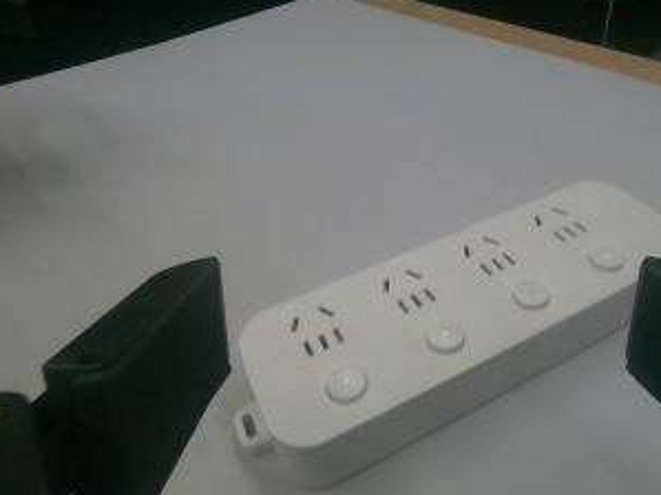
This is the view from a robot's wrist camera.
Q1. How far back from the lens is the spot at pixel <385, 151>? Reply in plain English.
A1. Looks like 35 centimetres.

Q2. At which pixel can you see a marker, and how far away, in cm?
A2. This image doesn't seem to have a marker in it.

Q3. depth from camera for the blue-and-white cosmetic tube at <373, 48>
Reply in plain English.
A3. I can't tell, because I don't see any blue-and-white cosmetic tube.

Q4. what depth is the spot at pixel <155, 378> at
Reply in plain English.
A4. Roughly 7 centimetres.

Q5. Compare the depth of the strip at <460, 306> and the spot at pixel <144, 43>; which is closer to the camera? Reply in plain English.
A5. The strip at <460, 306>, by the look of it.

